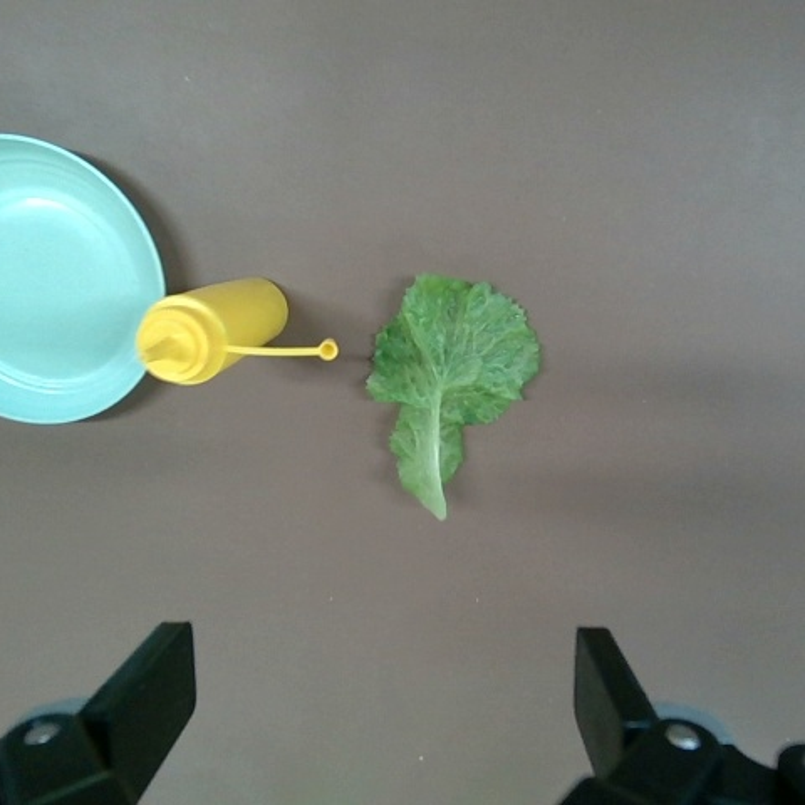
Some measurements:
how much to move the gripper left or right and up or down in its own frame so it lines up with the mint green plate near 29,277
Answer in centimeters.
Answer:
Left 27.9 cm, then up 11.7 cm.
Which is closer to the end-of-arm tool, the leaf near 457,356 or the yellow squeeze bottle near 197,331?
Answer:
The yellow squeeze bottle.
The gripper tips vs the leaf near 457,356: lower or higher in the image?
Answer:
Lower.
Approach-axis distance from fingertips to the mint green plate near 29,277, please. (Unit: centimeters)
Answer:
Approx. 32.0 cm.
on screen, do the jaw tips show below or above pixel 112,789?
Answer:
Above.
